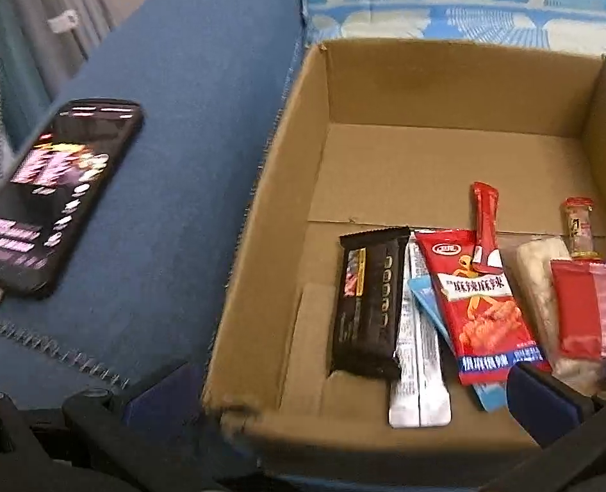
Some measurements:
**Question:** Please tell me the depth of the surface at (231, 190) as seen from the camera. Give it in mm. Answer in JSON.
**Answer:** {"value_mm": 363}

**Question:** What's the camera depth reading for the surface at (362, 342), in mm? Answer in JSON.
**Answer:** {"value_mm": 312}

**Question:** What is the Euclidean distance between the surface at (231, 190) and the surface at (362, 342), in mm? Answer in JSON.
**Answer:** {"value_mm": 151}

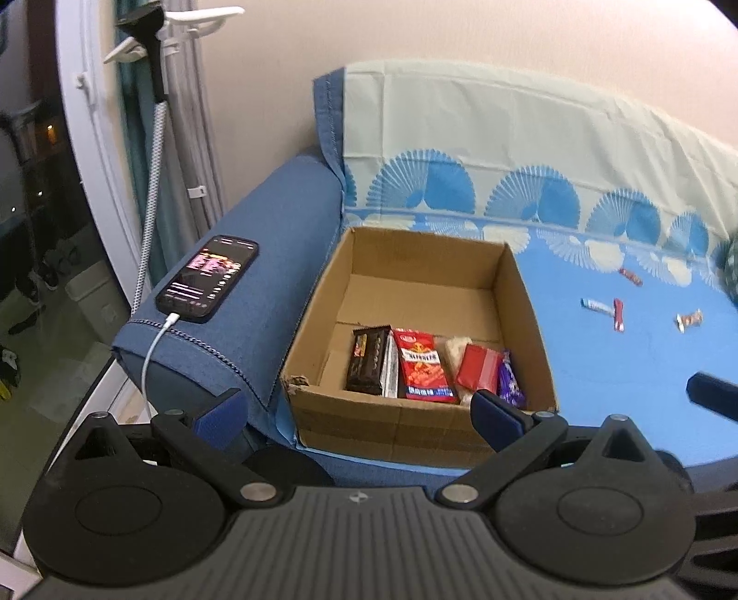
**Question:** Please tell me the depth of the surface at (89, 168) as seen from the camera. Give it in mm. Answer in JSON.
**Answer:** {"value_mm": 739}

**Question:** What's the camera depth reading for the surface at (237, 306), in mm? Answer in JSON.
**Answer:** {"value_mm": 386}

**Question:** What is the Euclidean distance between the surface at (260, 264) and the surface at (294, 232), in mm? Answer in JSON.
**Answer:** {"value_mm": 124}

